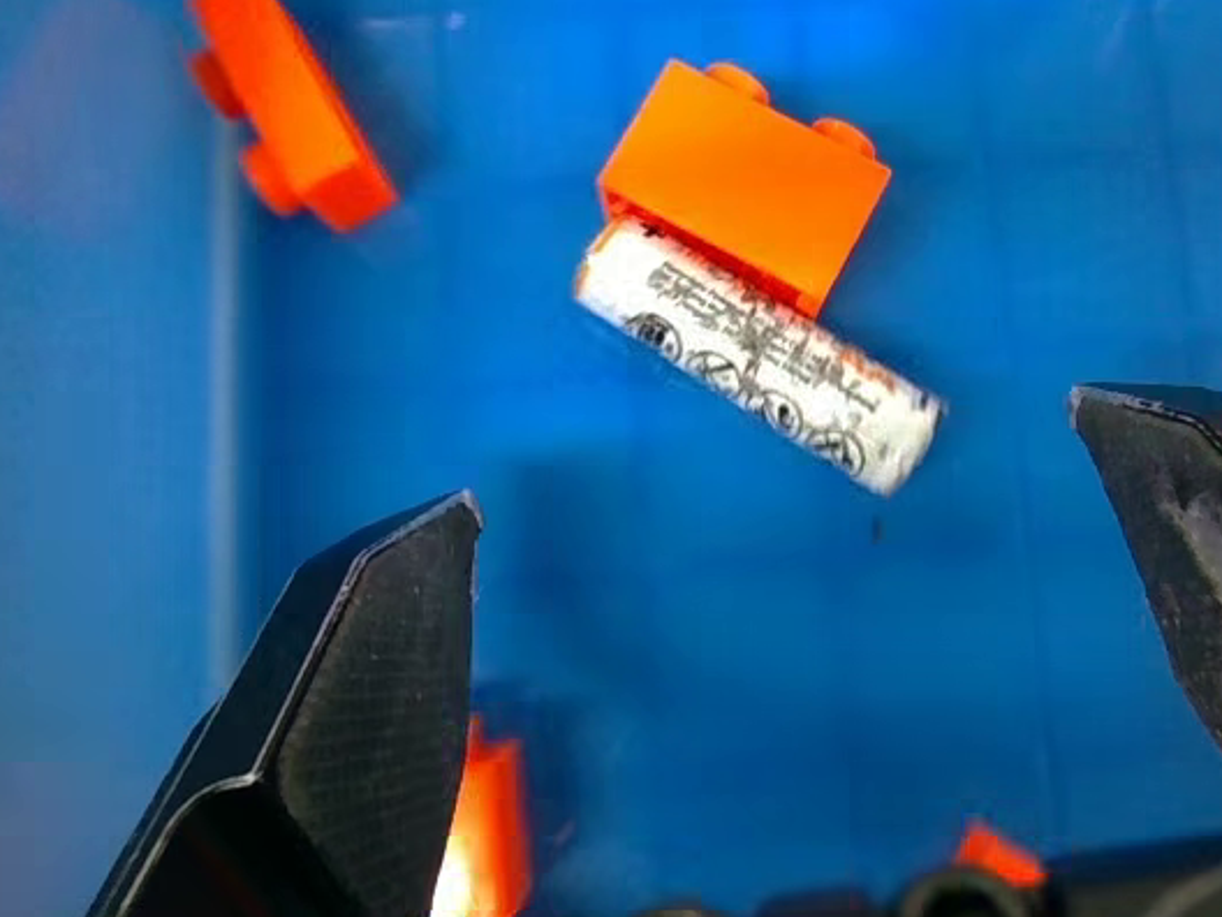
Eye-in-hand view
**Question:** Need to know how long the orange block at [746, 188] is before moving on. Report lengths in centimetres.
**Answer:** 3.2 cm

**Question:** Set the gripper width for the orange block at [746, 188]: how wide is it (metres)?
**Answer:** 0.021 m

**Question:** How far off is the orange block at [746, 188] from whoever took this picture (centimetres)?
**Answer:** 11.3 cm

